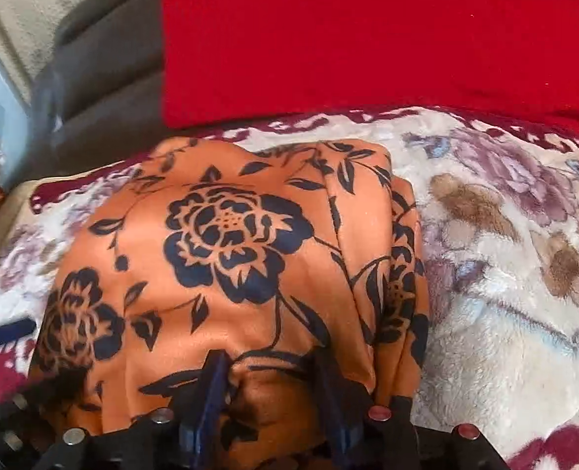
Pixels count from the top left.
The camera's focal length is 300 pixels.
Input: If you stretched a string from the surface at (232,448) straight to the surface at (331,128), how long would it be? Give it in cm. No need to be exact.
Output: 32 cm
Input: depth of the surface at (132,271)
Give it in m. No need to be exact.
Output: 0.15 m
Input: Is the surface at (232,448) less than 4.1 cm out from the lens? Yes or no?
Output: no
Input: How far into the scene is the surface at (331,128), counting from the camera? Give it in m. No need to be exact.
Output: 0.33 m
